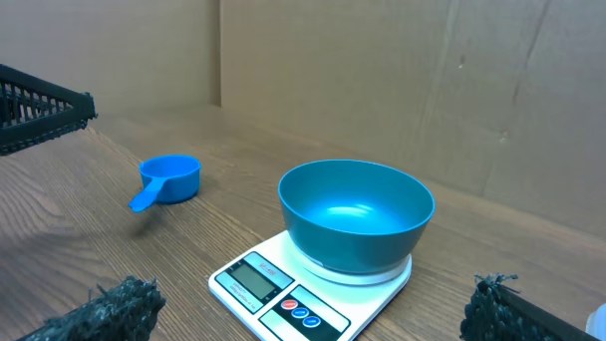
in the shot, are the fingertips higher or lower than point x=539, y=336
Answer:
higher
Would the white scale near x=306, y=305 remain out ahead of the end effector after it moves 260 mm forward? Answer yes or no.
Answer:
no
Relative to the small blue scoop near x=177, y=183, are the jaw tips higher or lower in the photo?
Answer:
lower
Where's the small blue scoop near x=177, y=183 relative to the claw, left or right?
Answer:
left
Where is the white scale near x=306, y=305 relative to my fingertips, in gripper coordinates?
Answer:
left: 10 mm, down: 166 mm, forward: 156 mm
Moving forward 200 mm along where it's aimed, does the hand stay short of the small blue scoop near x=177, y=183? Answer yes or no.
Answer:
yes
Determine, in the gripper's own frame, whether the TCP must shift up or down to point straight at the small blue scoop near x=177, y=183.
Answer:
down
